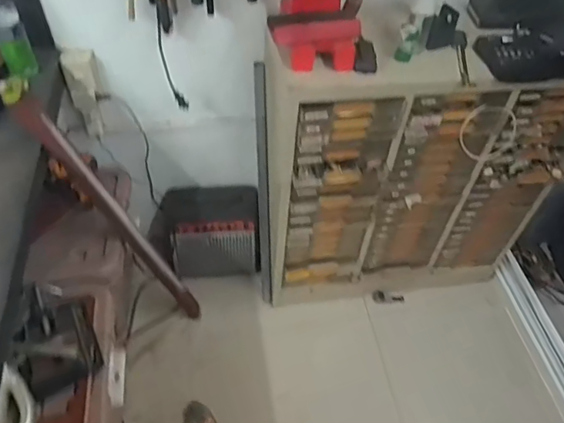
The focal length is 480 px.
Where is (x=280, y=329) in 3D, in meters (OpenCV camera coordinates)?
(-0.004, 0.400, 1.612)

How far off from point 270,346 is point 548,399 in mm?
860

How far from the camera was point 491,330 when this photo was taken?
156.8 centimetres

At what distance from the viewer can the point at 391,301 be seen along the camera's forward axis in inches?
64.47

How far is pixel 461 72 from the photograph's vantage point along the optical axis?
3.414ft

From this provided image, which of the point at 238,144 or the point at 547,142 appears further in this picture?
the point at 238,144

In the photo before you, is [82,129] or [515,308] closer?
[82,129]

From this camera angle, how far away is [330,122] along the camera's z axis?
103.3 cm

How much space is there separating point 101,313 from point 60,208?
0.382 meters

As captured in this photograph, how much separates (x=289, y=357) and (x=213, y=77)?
94.2cm

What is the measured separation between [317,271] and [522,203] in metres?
0.636

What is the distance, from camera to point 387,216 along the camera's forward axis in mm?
1340

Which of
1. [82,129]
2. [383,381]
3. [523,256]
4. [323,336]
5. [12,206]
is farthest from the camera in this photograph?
[523,256]

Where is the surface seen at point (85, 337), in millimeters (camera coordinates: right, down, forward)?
(-432, 279, 1059)

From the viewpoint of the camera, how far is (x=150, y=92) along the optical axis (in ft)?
4.335

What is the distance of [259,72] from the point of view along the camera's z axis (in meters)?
1.293

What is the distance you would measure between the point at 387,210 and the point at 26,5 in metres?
1.013

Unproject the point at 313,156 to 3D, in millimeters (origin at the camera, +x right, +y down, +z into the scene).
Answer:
(76, -127, 1114)

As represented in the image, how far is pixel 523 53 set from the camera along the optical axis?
1046mm

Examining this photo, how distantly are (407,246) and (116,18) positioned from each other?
3.323 feet

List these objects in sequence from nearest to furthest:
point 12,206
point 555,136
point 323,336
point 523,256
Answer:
point 12,206
point 555,136
point 323,336
point 523,256

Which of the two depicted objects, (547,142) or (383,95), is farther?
(547,142)

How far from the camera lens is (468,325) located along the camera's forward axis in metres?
1.591
